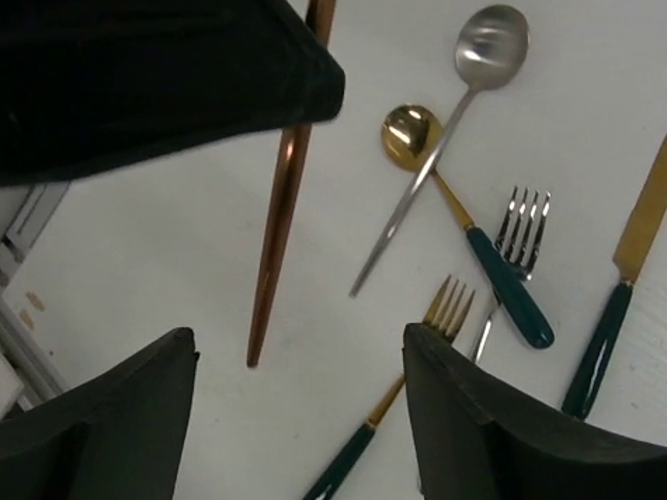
[INFO] the silver spoon lateral offset from jaws (centimeters; positive means right): 11.6
[INFO] left or right from the fingertips to the fork at (445,316): right
[INFO] the fork at (445,316) forward distance from tips along the approach axis (centimeters): 11.7
[INFO] axial distance tip to the silver spoon (centimeters): 25.0
